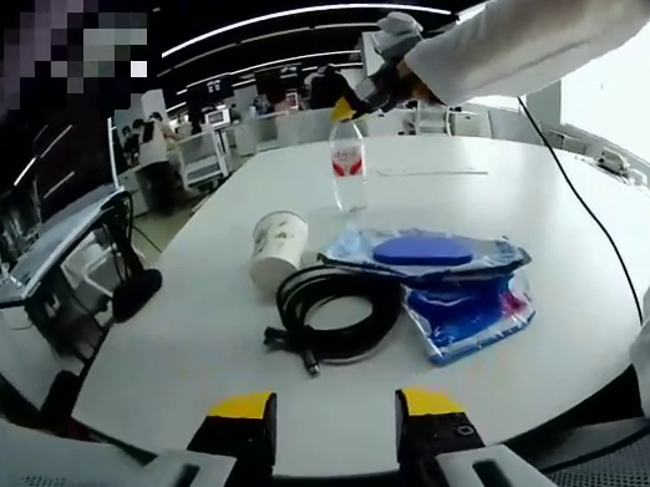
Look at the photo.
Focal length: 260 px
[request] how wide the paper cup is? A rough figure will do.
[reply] 51mm
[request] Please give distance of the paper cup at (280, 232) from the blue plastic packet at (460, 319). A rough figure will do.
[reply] 204mm
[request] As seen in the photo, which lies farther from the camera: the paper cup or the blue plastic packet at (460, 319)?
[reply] the paper cup
